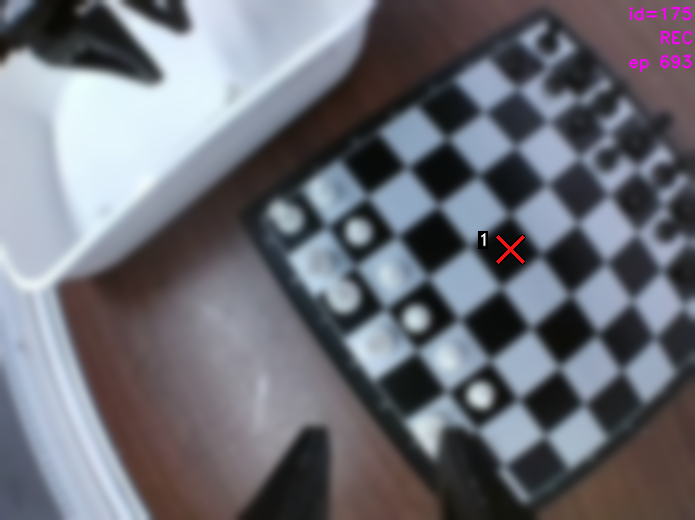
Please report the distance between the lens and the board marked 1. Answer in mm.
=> The camera is separated from the board marked 1 by 236 millimeters.
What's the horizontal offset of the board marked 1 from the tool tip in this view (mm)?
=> The lateral offset of the board marked 1 from the gripper fingertips is 79 millimeters right.
